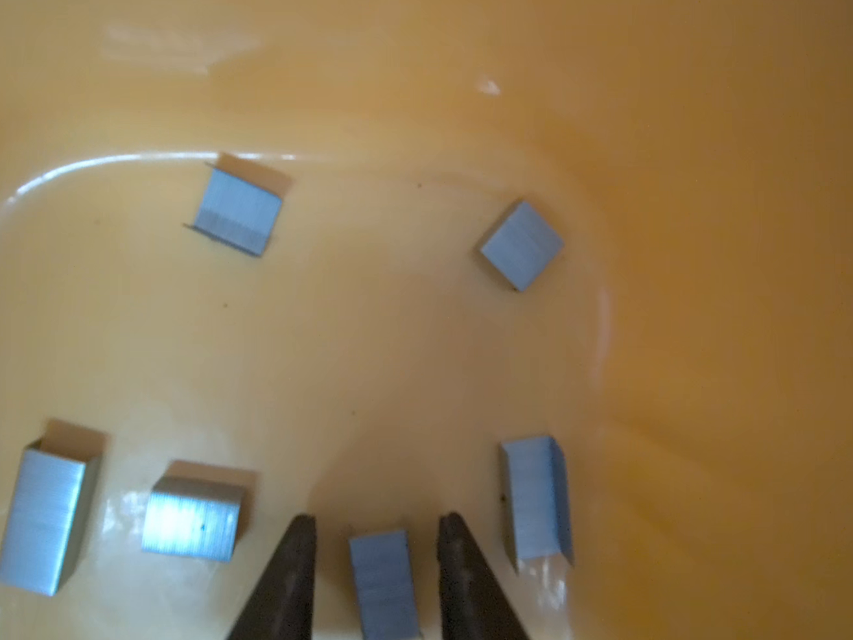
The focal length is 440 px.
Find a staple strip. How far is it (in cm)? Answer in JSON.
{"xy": [387, 589], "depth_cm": 9.5}
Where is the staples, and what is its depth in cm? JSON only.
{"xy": [238, 210], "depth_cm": 9.0}
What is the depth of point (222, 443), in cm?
9.4
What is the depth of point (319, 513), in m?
0.10
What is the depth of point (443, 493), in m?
0.10
